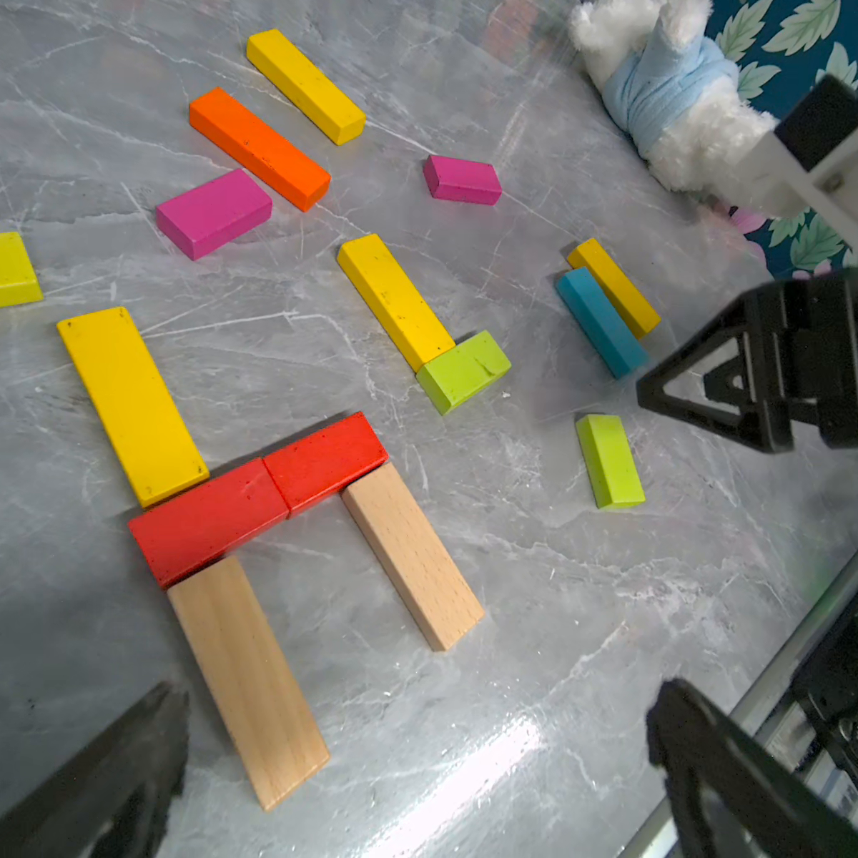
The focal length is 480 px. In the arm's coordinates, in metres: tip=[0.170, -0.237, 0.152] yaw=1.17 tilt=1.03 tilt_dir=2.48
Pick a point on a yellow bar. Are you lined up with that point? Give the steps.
Yellow bar: pixel (151, 442)
Spot straight below the gripper: (310, 709)
Gap right in the picture ~ -0.083 m
Gap up in the picture ~ 0.098 m
Picture right, in the arm's axes = (cos(yaw), sin(yaw)) = (cos(1.17), sin(1.17)) = (0.390, 0.921)
Picture up, in the arm's axes = (-sin(yaw), cos(yaw)) = (-0.921, 0.390)
Move = gap right * picture right + gap up * picture up = -0.083 * (0.390, 0.921) + 0.098 * (-0.921, 0.390) = (-0.123, -0.038) m
Goal = tip + move = (0.170, -0.237) + (-0.123, -0.038) = (0.047, -0.275) m
Length of the move = sqrt((-0.123)**2 + (-0.038)**2) = 0.129 m
Lined up (within 0.02 m)? 0.129 >= 0.02, so no
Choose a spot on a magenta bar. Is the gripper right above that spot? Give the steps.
Magenta bar: pixel (209, 216)
Spot straight below the gripper: (310, 709)
Gap right in the picture ~ -0.086 m
Gap up in the picture ~ 0.232 m
Picture right, in the arm's axes = (cos(yaw), sin(yaw)) = (cos(1.17), sin(1.17)) = (0.390, 0.921)
Picture up, in the arm's axes = (-sin(yaw), cos(yaw)) = (-0.921, 0.390)
Move = gap right * picture right + gap up * picture up = -0.086 * (0.390, 0.921) + 0.232 * (-0.921, 0.390) = (-0.247, 0.011) m
Goal = tip + move = (0.170, -0.237) + (-0.247, 0.011) = (-0.077, -0.226) m
Length of the move = sqrt((-0.247)**2 + 0.011**2) = 0.247 m
Lined up (within 0.02 m)? 0.247 >= 0.02, so no
